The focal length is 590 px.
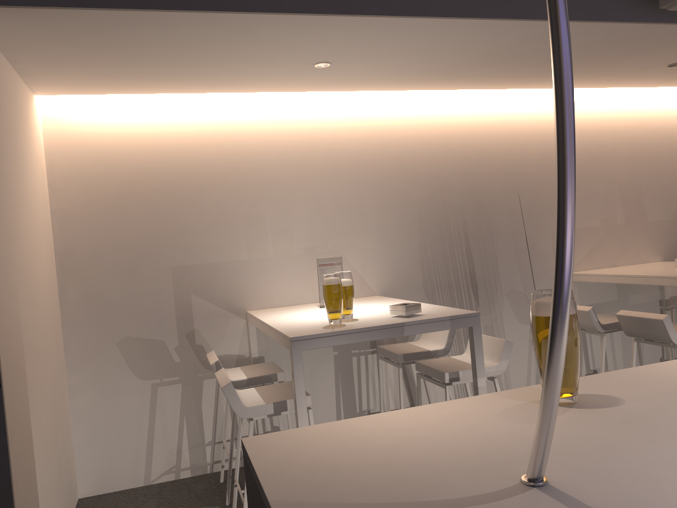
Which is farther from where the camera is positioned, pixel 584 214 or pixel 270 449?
pixel 584 214

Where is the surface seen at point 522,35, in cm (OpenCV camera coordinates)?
(106, -125, 337)

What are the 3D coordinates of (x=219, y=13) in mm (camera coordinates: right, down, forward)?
(-545, -1098, 2678)

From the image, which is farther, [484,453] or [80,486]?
[80,486]

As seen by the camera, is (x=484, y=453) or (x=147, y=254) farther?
(x=147, y=254)

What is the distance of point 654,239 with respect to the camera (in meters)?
5.20

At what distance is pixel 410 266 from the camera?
453 centimetres

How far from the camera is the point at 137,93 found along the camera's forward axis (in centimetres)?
382

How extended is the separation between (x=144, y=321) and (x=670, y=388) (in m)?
3.35

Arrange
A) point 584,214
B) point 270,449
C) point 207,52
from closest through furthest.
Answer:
1. point 270,449
2. point 207,52
3. point 584,214

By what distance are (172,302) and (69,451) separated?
112cm

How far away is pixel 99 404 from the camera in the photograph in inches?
153

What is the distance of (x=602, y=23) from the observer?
3289 mm

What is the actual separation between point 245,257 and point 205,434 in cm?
126

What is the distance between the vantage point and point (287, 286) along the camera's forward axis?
4255 millimetres

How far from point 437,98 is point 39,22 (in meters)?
2.92

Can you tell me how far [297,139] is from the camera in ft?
14.1

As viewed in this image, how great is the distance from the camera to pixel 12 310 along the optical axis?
267 centimetres

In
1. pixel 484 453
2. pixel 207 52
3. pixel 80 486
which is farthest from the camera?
pixel 80 486

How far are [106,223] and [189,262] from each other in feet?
1.97

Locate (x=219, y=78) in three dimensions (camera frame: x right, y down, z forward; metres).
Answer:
(-0.74, -1.09, 3.66)

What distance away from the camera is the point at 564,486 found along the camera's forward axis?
0.89 m

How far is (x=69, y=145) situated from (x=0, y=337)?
5.94 ft
